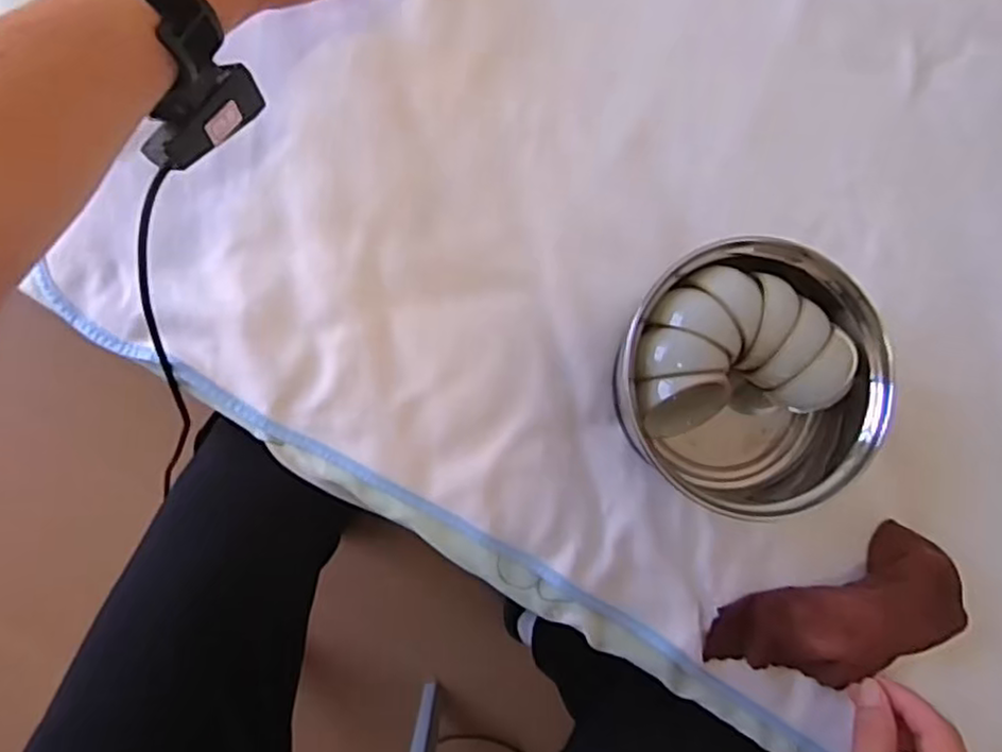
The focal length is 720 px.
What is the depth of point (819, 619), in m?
0.480
